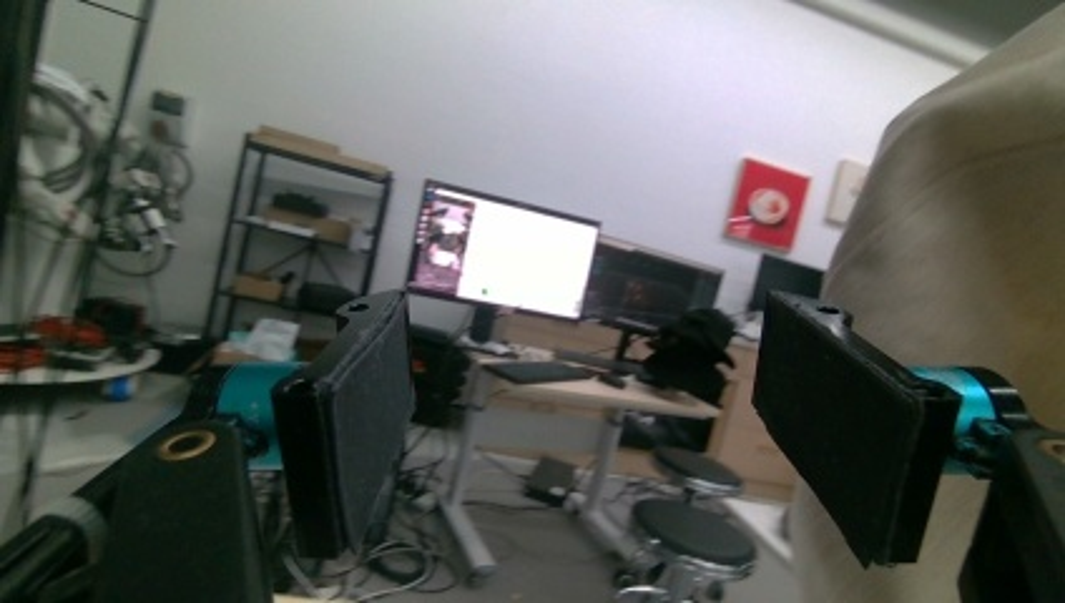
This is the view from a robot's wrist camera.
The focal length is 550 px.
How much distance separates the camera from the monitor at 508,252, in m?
Approximately 1.84 metres.

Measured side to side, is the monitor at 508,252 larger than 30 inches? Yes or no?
No.

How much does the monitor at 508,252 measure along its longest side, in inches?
Approximately 25 inches.

